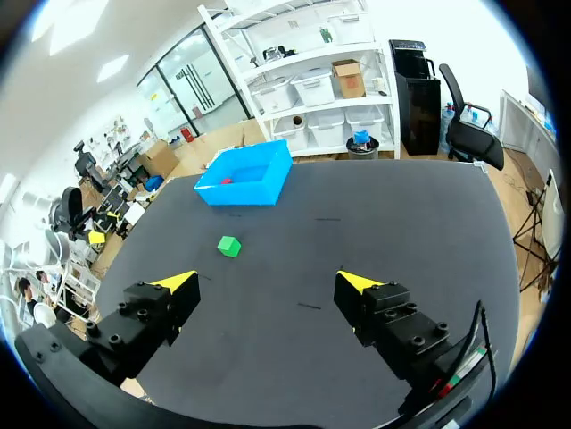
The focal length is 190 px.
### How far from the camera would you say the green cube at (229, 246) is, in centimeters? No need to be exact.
35 cm.

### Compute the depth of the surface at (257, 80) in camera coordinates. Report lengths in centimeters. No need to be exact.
155 cm.

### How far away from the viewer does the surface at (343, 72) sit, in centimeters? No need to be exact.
96 cm.

